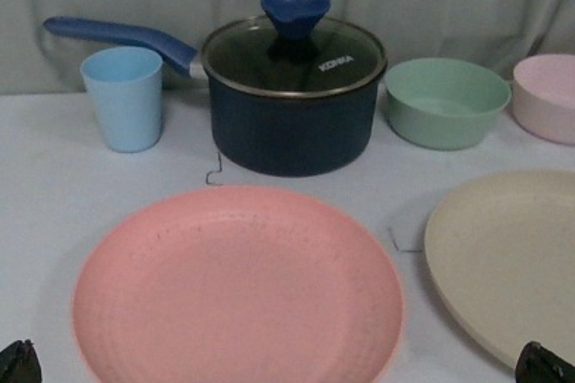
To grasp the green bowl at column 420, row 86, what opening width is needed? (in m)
Around 0.110 metres across.
